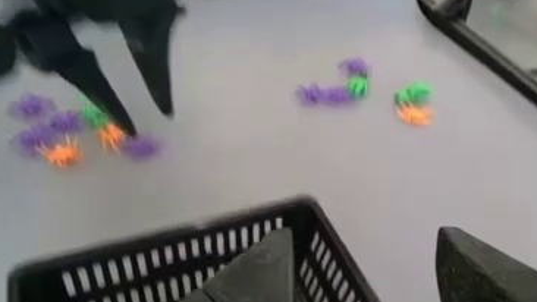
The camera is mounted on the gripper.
In the photo, do the fingertips sit to the right or to the left of the spiky purple spider at (138, 147)? Answer in JSON.
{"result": "right"}
Is a rightward move of the orange spider at (63, 154) required to bring it in line with the stationary gripper? Answer in JSON.
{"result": true}
